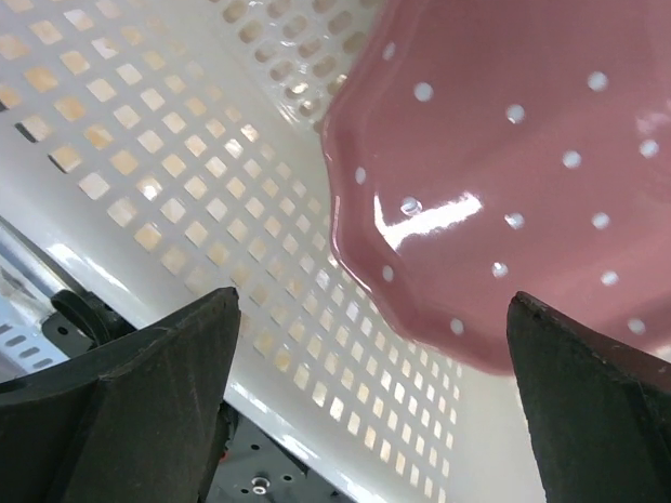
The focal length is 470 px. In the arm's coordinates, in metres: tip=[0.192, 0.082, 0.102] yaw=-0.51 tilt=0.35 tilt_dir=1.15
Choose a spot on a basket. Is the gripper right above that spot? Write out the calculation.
Basket: pixel (150, 168)
Going straight down, the gripper lands at: (372, 230)
Gap right in the image ≈ -0.073 m
Gap up in the image ≈ 0.036 m
Image right, in the arm's axes = (cos(yaw), sin(yaw)) = (cos(-0.51), sin(-0.51)) = (0.873, -0.488)
Image up, in the arm's axes = (-sin(yaw), cos(yaw)) = (0.488, 0.873)
Move = gap right · image right + gap up · image up = -0.073 · (0.873, -0.488) + 0.036 · (0.488, 0.873) = (-0.046, 0.067) m
Goal = tip + move = (0.192, 0.082) + (-0.046, 0.067) = (0.146, 0.149) m
Distance to move = √((-0.046)² + 0.067²) = 0.081 m
Lined up (within 0.02 m)? 0.081 ≥ 0.02, so no
